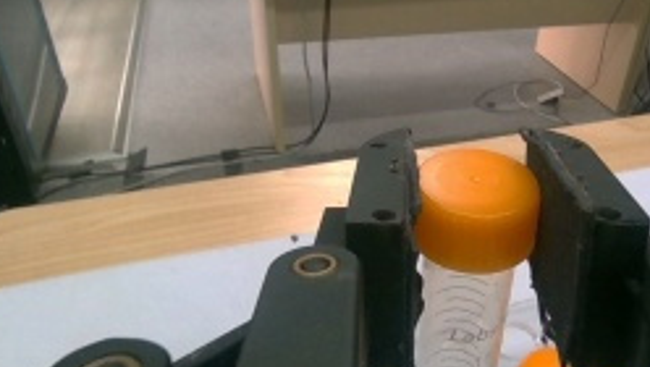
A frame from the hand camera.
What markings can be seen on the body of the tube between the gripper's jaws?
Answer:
The tube bears a series of curved lines and some lettering that appears to read "Lab".
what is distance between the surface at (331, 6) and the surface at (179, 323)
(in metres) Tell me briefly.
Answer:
It comes to 1.28m.
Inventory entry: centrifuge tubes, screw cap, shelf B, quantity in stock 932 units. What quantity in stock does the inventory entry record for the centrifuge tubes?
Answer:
932 units
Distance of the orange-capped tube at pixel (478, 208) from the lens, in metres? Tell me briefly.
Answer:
Looks like 0.09m.
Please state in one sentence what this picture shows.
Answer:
The picture shows a black robotic gripper with a capped plastic tube between its jaws, above a table in an indoor room.
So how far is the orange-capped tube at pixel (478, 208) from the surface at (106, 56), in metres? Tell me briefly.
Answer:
It's about 2.41m.
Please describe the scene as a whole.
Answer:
In the foreground, a black gripper has a translucent tube with an orange cap between its jaws, and part of another orange object is visible at the bottom edge. Below them is a surface that is partly white and partly light wood. In the background, there is a grey floor with dark cables running across it and a piece of light wooden furniture.
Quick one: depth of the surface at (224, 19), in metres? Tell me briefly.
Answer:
Roughly 2.62m.
